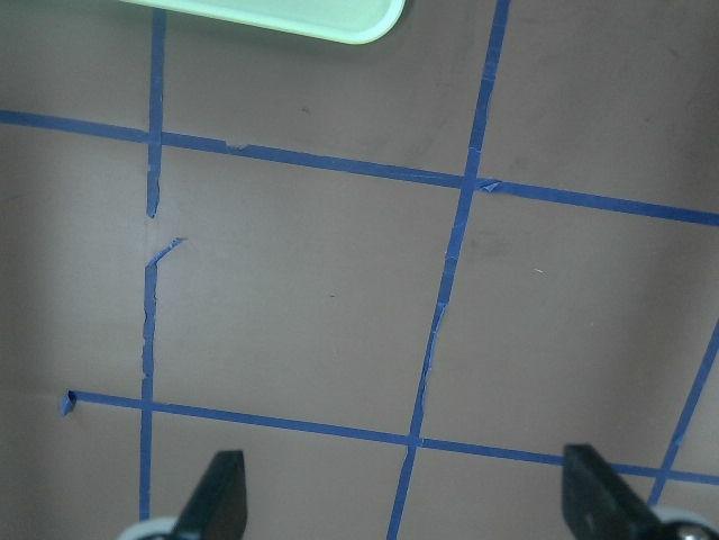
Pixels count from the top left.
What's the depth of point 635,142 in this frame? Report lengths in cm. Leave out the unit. 39.4
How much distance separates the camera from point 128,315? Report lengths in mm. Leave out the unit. 443
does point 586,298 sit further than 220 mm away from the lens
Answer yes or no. Yes
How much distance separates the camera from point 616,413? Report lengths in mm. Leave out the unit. 464
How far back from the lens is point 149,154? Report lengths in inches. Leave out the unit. 15.8
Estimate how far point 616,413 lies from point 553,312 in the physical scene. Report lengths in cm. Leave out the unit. 11.7
